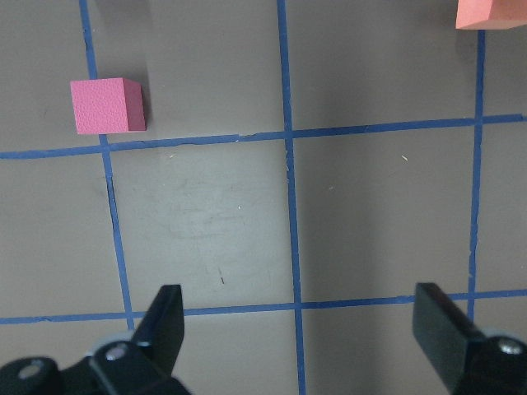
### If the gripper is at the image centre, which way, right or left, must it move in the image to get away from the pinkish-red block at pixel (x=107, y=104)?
Right

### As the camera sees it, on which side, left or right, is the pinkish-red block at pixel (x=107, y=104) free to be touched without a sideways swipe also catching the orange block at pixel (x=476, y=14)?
Left

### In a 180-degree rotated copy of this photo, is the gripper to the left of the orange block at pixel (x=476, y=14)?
No

